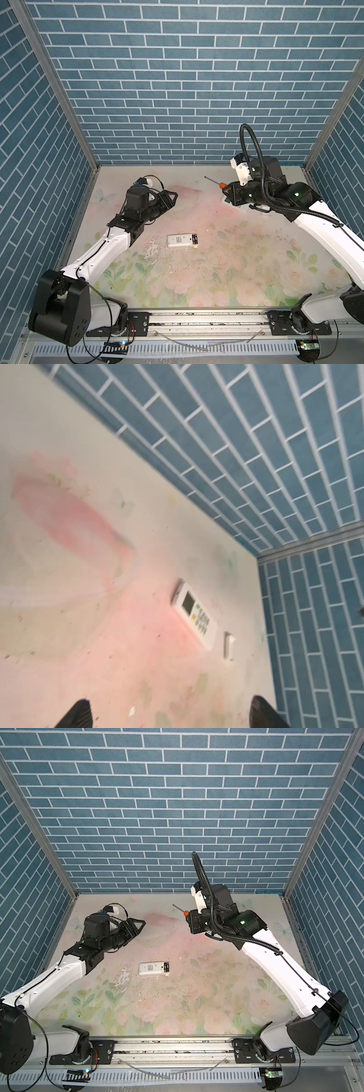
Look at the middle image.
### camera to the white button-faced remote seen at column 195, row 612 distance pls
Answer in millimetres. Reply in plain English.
The camera is 442 mm from the white button-faced remote seen at column 195, row 612.

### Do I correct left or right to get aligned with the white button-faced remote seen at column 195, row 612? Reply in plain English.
Right, no doubt.

